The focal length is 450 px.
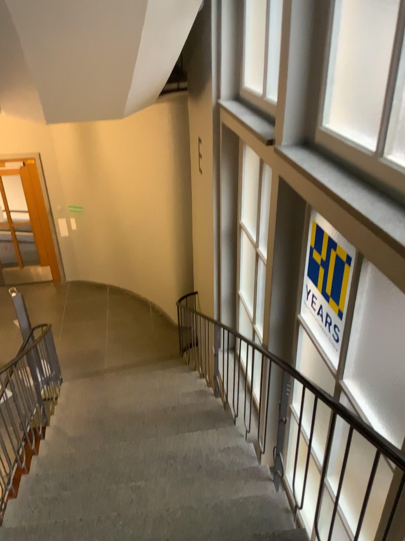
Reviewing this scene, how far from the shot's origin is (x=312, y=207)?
7.59 feet

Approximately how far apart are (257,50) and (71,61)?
1392mm

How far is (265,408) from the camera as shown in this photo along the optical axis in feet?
11.7

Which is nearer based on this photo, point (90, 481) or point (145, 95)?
point (90, 481)

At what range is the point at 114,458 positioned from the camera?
10.2 ft

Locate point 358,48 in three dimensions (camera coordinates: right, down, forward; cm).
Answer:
(80, -110, 228)

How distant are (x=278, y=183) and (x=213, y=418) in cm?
211

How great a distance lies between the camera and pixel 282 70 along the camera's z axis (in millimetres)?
2447

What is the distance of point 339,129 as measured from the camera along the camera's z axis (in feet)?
7.60

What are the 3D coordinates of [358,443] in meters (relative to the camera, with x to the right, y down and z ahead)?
(0.67, 0.76, 1.90)

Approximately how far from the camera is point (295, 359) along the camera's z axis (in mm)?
3352

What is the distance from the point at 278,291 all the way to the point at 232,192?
1710mm

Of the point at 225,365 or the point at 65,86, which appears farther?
the point at 225,365

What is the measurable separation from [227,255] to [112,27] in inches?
103

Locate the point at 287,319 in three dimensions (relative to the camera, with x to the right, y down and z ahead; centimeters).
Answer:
(61, 39, 319)

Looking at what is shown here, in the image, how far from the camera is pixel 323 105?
244 cm

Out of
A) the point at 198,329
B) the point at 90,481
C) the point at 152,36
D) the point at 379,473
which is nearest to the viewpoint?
the point at 379,473

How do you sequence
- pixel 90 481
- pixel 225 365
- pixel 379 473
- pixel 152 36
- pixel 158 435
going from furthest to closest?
pixel 225 365, pixel 158 435, pixel 152 36, pixel 90 481, pixel 379 473

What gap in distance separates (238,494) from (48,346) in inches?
119

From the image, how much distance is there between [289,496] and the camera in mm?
2496

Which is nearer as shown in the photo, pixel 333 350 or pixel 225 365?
pixel 333 350

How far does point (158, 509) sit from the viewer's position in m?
2.45

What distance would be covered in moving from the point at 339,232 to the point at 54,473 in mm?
2403
